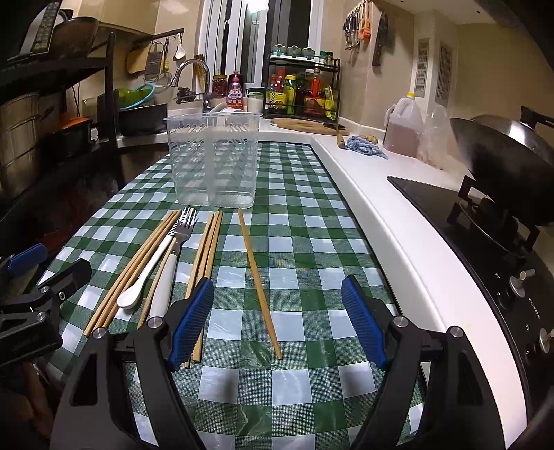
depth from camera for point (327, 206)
37.1 cm.
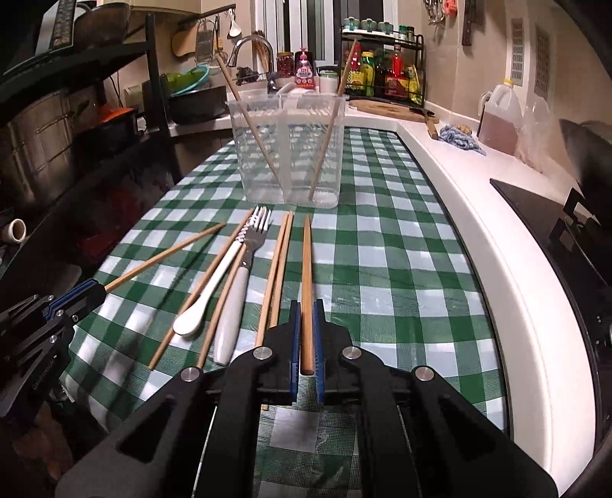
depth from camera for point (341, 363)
7.6 cm.
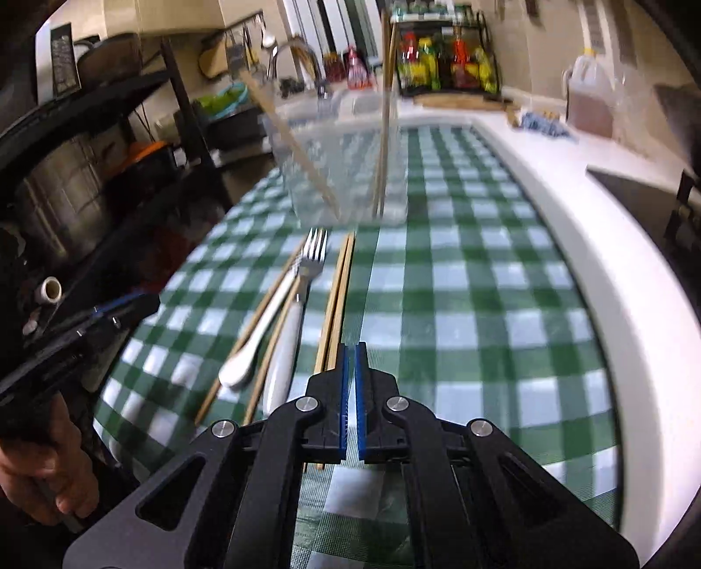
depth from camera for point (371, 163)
26.0 cm.
